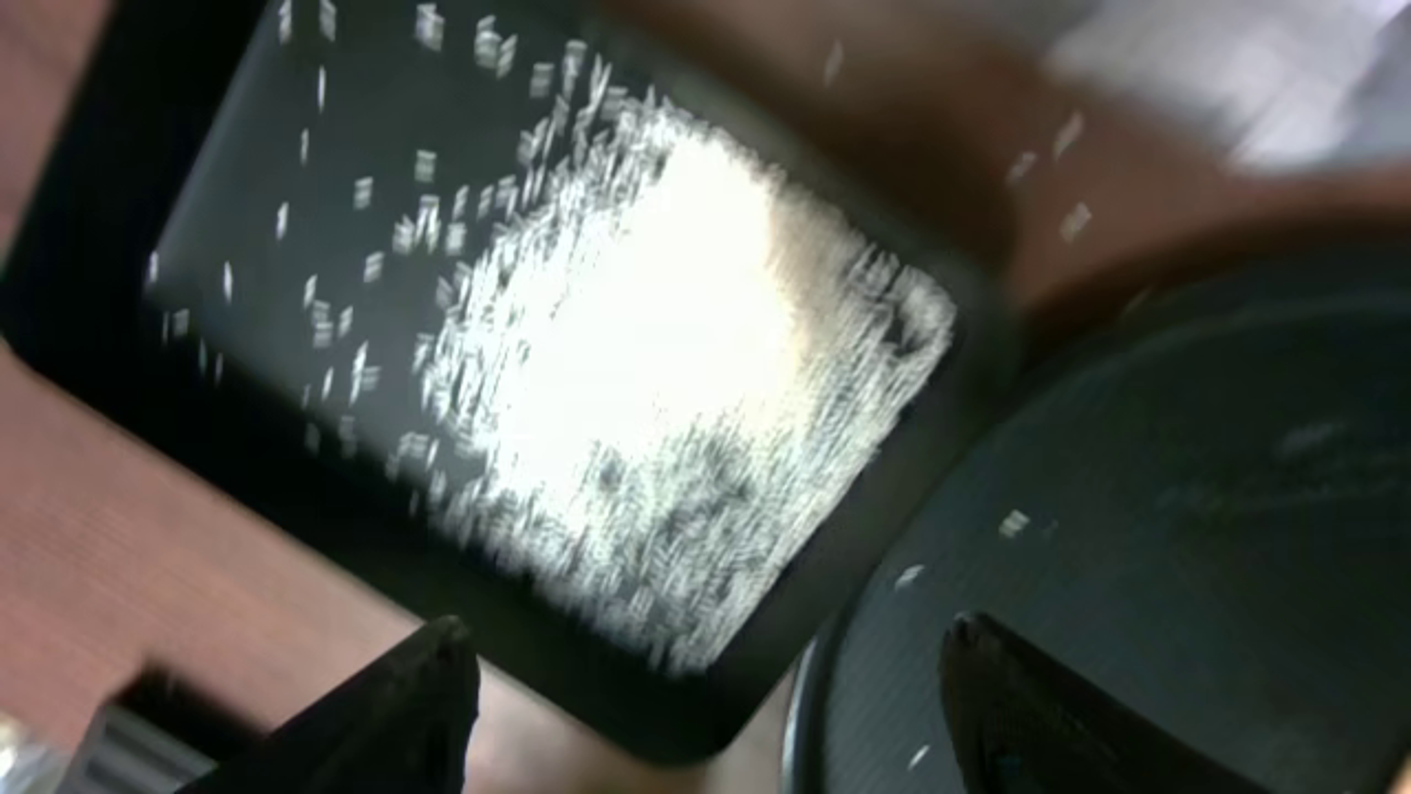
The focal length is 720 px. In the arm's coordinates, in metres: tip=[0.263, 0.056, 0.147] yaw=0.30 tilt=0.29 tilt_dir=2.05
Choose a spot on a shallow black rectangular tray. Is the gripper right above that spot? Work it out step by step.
Shallow black rectangular tray: pixel (76, 320)
Spot straight below the gripper: (729, 424)
Gap right in the picture ≈ -0.221 m
Gap up in the picture ≈ 0.033 m
Picture right, in the arm's axes = (cos(yaw), sin(yaw)) = (cos(0.30), sin(0.30)) = (0.955, 0.296)
Picture up, in the arm's axes = (-sin(yaw), cos(yaw)) = (-0.296, 0.955)
Move = gap right · picture right + gap up · picture up = -0.221 · (0.955, 0.296) + 0.033 · (-0.296, 0.955) = (-0.221, -0.034) m
New position = tip + move = (0.263, 0.056) + (-0.221, -0.034) = (0.042, 0.022) m
Distance to move = √((-0.221)² + (-0.034)²) = 0.224 m
Lined up (within 0.02 m)? 0.224 ≥ 0.02, so no
